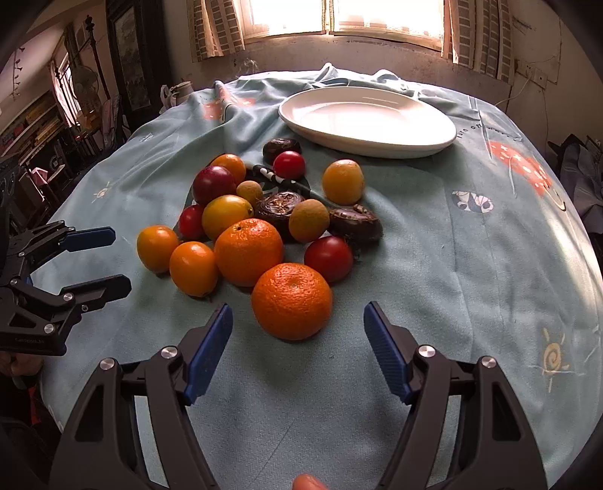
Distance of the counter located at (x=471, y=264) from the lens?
about 14.3 centimetres
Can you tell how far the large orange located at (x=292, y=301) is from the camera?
about 11.4 centimetres
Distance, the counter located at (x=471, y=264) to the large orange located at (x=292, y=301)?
about 14.1 centimetres
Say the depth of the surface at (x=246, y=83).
about 45.0 centimetres
